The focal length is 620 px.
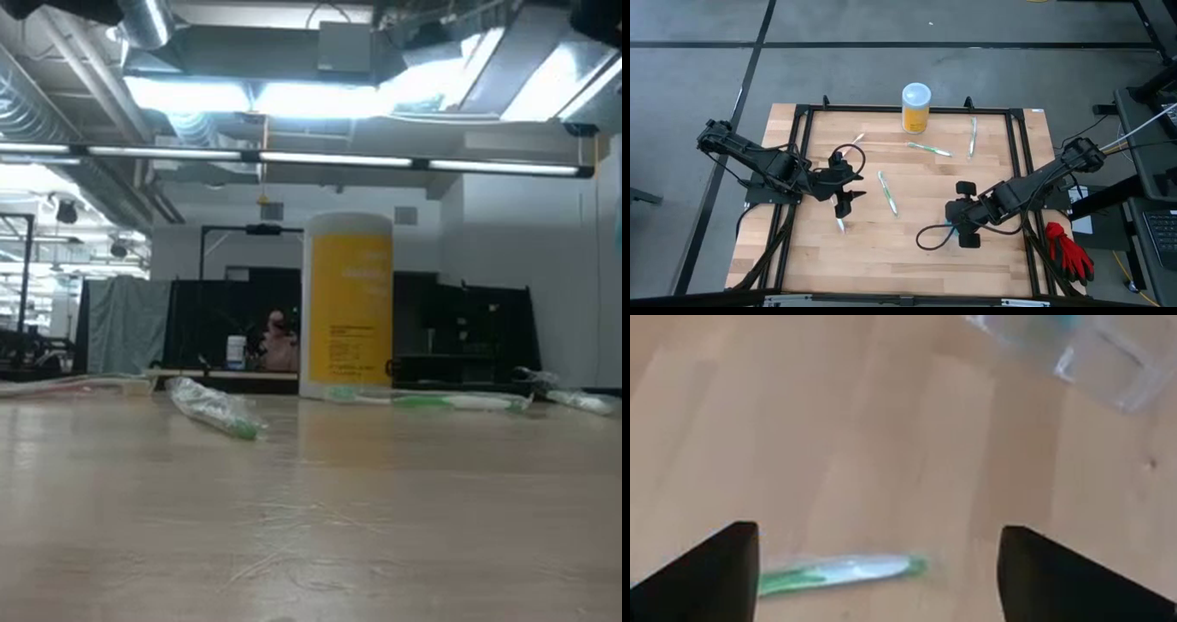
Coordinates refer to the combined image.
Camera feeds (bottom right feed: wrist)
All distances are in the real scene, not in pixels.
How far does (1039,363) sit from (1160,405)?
87mm

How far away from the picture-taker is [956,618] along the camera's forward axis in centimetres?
36.4

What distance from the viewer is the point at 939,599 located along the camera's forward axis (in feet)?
1.204

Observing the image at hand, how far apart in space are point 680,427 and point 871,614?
17.0 cm

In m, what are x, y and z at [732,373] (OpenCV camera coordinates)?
(-0.118, -0.065, 0.414)

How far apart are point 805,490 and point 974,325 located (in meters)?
0.186

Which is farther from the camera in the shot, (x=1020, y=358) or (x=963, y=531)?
(x=1020, y=358)

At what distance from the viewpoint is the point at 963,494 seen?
40.1cm

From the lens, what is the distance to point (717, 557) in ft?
0.283

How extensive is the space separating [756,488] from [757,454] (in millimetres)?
24

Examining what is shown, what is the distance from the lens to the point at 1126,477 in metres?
0.428

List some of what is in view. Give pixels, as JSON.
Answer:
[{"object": "clear plastic cup", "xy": [1072, 320]}]

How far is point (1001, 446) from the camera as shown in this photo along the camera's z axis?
0.423m

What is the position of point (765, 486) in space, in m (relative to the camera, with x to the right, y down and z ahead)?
(-0.087, 0.011, 0.380)

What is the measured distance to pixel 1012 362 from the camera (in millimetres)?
459

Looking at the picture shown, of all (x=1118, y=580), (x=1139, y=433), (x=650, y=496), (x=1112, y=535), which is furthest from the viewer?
(x=1139, y=433)

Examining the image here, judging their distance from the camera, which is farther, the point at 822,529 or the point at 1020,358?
the point at 1020,358

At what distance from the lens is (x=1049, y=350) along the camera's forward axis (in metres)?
0.469
